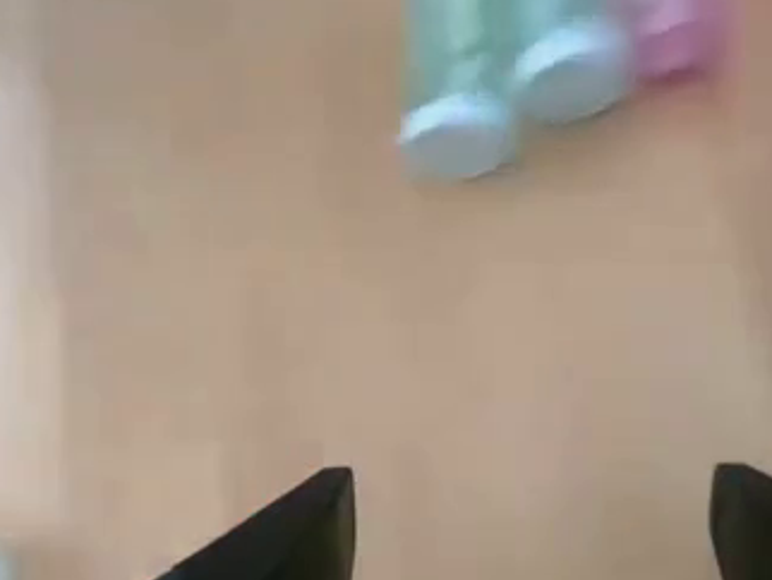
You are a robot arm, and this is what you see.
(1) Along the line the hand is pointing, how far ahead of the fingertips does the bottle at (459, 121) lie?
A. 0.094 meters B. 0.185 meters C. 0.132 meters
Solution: A. 0.094 meters
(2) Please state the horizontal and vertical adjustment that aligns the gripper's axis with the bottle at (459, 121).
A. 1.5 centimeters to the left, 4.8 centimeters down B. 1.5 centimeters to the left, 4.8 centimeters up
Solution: B. 1.5 centimeters to the left, 4.8 centimeters up
